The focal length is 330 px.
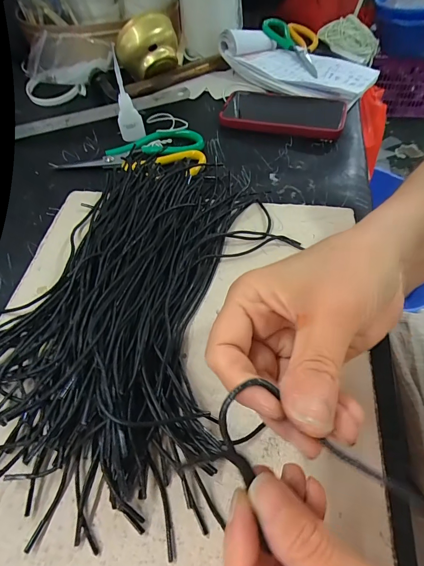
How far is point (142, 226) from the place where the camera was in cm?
29.4

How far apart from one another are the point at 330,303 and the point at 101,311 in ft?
0.555

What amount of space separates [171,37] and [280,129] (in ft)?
0.762

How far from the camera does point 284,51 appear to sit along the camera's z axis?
577 millimetres

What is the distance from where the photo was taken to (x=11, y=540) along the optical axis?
194mm

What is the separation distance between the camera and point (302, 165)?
41.5 centimetres

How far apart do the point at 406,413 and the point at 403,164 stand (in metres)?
1.686

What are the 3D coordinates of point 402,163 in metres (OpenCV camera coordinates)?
(0.944, -0.595, 1.660)

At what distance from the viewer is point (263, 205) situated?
341 millimetres

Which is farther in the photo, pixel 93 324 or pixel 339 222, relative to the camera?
pixel 339 222

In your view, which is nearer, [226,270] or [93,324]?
[93,324]

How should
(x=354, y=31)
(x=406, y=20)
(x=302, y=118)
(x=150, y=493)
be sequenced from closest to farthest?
(x=150, y=493) < (x=302, y=118) < (x=354, y=31) < (x=406, y=20)

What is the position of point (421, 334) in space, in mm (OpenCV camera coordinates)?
(225, 56, 359)

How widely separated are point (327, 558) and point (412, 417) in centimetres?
24.7

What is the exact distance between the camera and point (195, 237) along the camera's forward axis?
303 mm

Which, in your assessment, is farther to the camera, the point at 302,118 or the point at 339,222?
the point at 302,118

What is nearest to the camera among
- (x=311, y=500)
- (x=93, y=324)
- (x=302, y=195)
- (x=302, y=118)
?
(x=311, y=500)

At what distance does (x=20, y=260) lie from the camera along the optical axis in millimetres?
350

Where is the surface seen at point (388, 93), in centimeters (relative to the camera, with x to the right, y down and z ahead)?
(101.5, -108.8, 191.7)

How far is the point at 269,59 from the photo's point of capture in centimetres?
54.4

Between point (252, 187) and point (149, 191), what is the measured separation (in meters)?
0.133

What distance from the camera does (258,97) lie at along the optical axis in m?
0.521

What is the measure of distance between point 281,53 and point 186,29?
0.182 metres
